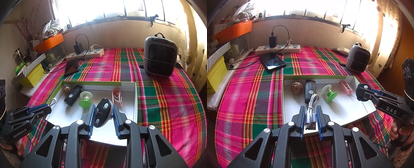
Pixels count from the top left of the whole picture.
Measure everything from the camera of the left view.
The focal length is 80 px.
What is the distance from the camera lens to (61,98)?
0.244 m

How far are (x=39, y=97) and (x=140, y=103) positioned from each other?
0.404 metres

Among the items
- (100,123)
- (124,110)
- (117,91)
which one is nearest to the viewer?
(100,123)

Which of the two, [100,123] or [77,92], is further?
[77,92]

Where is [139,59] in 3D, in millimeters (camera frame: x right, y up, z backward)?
(177, 132, -336)

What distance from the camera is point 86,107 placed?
196 mm

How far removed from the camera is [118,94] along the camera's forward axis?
0.196m

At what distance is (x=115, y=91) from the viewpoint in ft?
0.672

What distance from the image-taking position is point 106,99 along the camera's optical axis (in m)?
0.117

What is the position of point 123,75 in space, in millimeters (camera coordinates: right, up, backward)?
(71, 38, -269)

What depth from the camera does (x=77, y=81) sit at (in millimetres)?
237

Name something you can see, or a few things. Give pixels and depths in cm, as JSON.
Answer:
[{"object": "black disc", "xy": [104, 112], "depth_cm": 10.4}]

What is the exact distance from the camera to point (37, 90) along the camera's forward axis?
0.325 m

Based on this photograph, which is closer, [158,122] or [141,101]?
[158,122]

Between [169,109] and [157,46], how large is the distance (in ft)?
0.578

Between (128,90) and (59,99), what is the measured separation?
0.225 metres

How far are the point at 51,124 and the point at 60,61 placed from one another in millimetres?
511

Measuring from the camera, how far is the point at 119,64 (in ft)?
1.068
